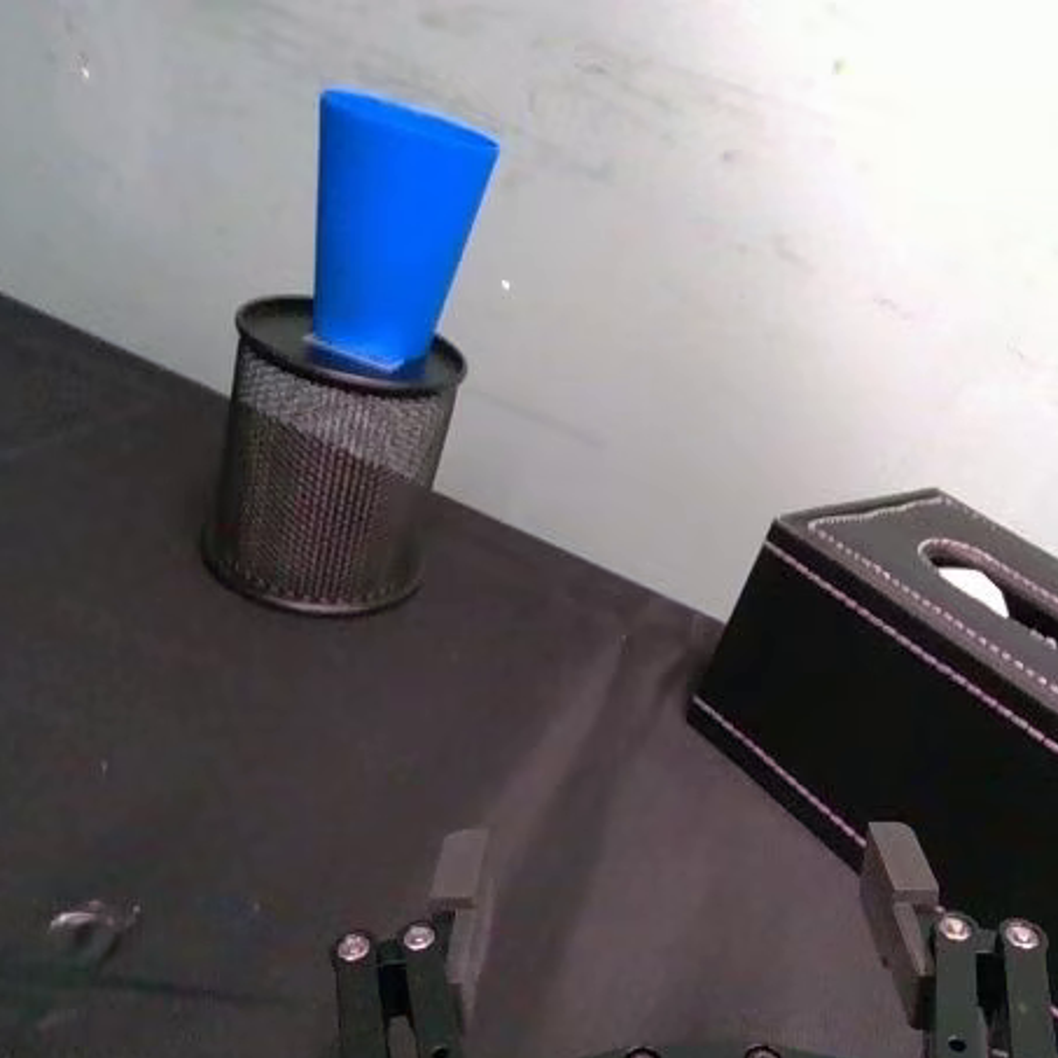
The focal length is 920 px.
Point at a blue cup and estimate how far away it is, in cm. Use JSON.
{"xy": [402, 181], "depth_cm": 30.1}
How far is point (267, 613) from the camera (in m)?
0.345
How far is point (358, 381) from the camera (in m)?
0.306
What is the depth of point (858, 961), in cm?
28.8
